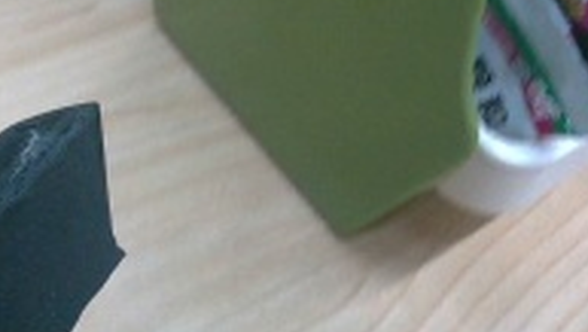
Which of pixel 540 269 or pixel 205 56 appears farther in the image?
pixel 205 56

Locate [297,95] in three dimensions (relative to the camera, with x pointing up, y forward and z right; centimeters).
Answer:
(1.9, 17.9, 0.1)

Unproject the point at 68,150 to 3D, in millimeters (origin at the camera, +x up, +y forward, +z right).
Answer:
(2, 87, -29)

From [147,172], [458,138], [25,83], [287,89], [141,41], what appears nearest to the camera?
[458,138]

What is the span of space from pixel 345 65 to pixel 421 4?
3.3cm

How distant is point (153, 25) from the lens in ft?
0.817

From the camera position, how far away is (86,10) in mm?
252

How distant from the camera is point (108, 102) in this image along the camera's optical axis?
0.220m

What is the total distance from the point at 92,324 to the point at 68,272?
0.288 feet

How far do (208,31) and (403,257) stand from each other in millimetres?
93

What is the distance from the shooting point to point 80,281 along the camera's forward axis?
92 mm

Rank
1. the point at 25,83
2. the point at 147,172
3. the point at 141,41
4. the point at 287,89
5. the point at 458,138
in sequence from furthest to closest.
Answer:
the point at 141,41 > the point at 25,83 > the point at 147,172 > the point at 287,89 > the point at 458,138

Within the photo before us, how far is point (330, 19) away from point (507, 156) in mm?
51

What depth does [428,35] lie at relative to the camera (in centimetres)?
12.6

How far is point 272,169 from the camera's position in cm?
20.8

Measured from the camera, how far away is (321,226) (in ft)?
0.640

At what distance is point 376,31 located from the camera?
0.139 m

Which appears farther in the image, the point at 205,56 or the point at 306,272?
the point at 205,56

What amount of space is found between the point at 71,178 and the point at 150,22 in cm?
17.4

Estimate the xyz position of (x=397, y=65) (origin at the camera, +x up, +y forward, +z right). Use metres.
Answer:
(0.021, 0.137, 0.022)

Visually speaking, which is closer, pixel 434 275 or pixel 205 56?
pixel 434 275

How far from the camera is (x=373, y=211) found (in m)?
0.169

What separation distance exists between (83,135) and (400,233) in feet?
0.406
